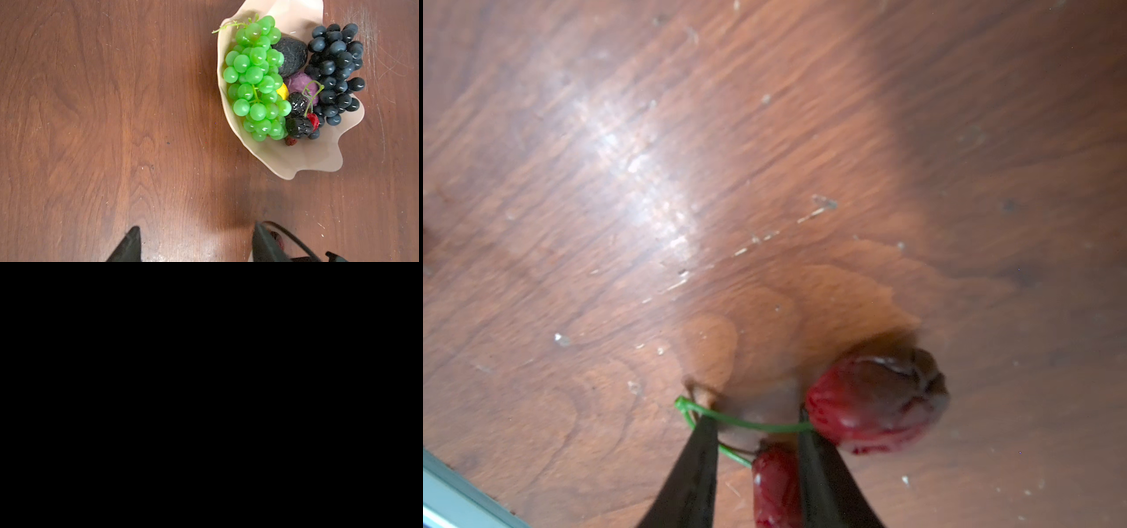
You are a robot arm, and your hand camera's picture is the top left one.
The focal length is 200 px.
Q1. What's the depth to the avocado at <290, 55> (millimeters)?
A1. 274 mm.

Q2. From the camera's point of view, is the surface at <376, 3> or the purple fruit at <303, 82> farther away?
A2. The surface at <376, 3>.

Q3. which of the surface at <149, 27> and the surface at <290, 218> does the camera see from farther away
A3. The surface at <290, 218>.

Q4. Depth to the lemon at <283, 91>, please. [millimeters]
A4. 268 mm.

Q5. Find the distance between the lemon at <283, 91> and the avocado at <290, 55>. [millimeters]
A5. 49 mm.

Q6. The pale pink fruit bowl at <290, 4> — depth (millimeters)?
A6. 294 mm.

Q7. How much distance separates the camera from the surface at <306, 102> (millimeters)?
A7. 268 mm.

